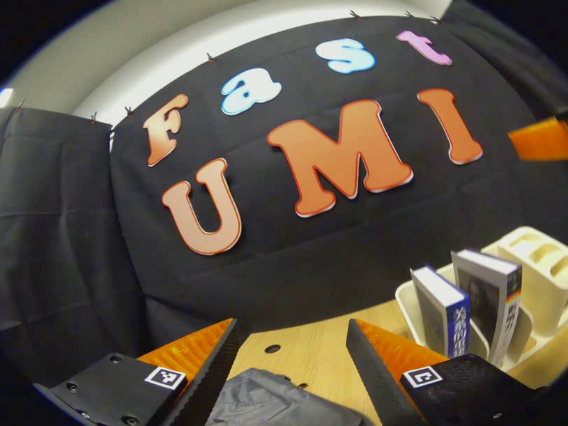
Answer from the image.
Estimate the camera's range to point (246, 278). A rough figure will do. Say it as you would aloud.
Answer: seventy-two centimetres
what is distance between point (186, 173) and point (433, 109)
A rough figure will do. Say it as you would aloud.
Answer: eighty-seven centimetres
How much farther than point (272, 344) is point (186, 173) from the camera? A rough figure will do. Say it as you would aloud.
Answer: eleven centimetres
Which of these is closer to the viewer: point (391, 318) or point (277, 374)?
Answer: point (277, 374)
